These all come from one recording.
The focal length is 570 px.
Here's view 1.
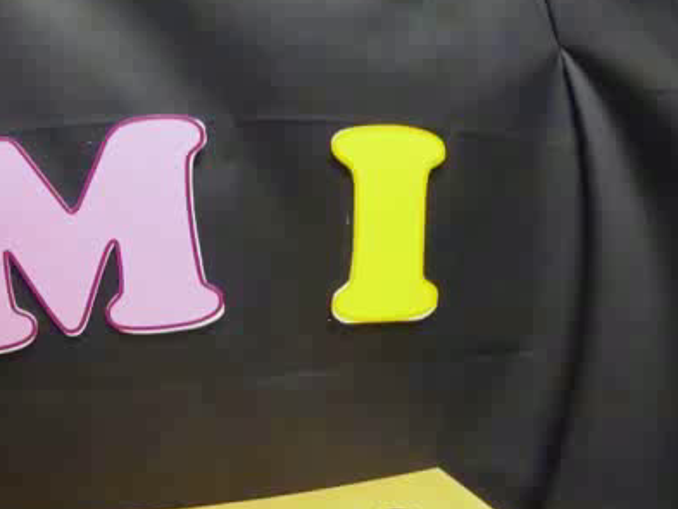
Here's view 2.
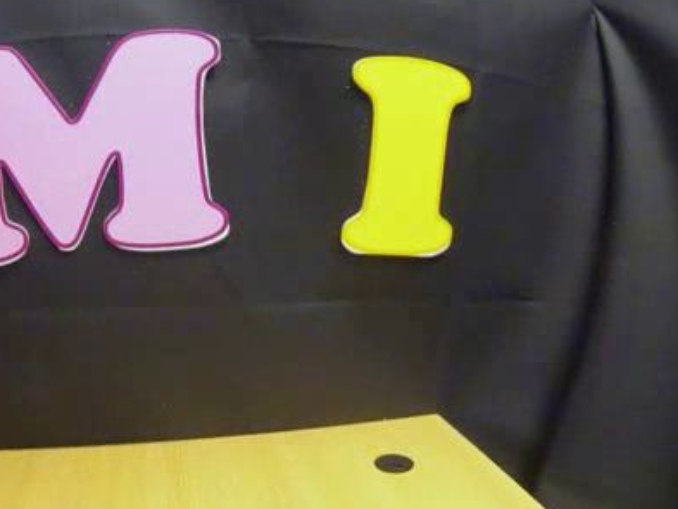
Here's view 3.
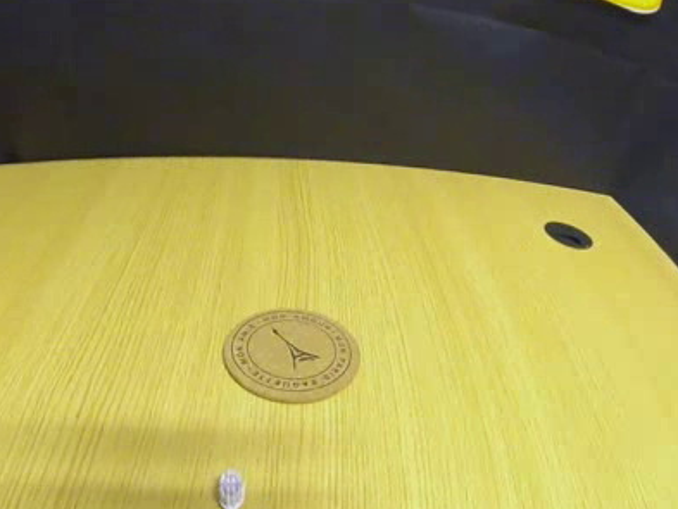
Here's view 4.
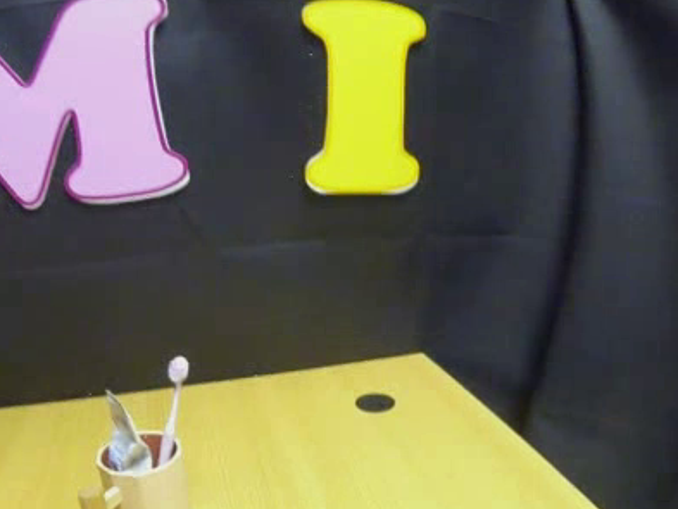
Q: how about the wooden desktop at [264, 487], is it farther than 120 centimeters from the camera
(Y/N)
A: N.
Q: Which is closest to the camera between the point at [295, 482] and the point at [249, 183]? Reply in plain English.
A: The point at [295, 482] is nearer.
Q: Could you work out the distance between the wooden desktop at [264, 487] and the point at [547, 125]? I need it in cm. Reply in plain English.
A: Roughly 73 centimeters.
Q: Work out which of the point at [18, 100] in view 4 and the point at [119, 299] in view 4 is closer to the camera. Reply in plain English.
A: the point at [18, 100] in view 4
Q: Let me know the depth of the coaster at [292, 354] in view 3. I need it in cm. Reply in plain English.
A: Somewhere near 36 centimeters.
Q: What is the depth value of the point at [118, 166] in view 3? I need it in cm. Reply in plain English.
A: Close to 62 centimeters.
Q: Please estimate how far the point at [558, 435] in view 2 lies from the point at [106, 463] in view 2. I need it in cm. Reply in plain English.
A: Around 71 centimeters.
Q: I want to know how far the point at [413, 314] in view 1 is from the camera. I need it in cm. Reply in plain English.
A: The depth is 80 centimeters.
